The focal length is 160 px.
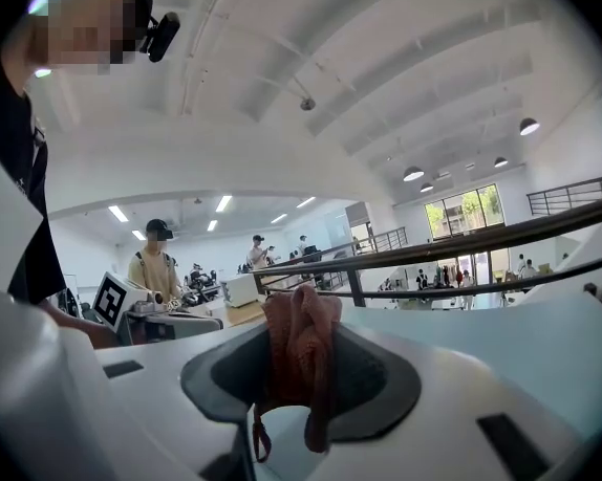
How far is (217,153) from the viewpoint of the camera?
2.022 meters

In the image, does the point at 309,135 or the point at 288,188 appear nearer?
the point at 288,188

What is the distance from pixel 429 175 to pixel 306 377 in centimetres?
721.9

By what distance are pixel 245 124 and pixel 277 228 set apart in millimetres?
4356

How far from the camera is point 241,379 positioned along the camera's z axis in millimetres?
60

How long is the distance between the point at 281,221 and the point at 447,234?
676.8 centimetres

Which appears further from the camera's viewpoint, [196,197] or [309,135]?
[309,135]

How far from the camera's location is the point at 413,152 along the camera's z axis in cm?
405.3

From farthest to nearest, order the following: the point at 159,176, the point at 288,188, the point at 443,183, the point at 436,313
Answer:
1. the point at 443,183
2. the point at 288,188
3. the point at 159,176
4. the point at 436,313

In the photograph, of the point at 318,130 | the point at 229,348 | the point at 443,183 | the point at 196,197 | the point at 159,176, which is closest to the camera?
the point at 229,348

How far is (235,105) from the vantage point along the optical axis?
2110mm

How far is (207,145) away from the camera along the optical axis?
6.338 feet

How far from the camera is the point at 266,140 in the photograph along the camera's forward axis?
2.643 meters

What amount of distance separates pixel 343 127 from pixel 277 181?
2.360 m

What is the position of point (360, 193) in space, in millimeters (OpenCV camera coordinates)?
(1779, -1424, 4488)

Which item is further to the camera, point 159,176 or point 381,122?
point 381,122

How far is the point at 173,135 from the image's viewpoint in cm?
161.5

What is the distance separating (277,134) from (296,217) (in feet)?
12.115

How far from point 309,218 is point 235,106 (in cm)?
456.0

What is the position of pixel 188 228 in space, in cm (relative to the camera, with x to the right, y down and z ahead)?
(-393.8, -41.6, 483.4)

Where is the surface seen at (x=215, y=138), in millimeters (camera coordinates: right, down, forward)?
(-1318, -1579, 2028)

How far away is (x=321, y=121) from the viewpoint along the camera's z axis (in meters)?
3.097

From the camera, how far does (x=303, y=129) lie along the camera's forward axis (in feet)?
10.693
